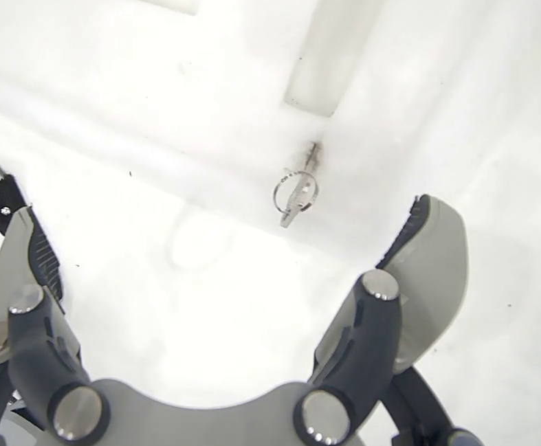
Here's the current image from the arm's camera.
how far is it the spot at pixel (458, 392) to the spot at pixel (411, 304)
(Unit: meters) 0.198
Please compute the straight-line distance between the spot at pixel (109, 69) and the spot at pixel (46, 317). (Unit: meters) 0.125
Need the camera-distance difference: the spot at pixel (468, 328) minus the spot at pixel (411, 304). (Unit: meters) 0.128
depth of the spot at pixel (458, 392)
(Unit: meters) 0.240
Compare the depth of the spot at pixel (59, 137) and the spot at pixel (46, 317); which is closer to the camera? spot at pixel (46, 317)
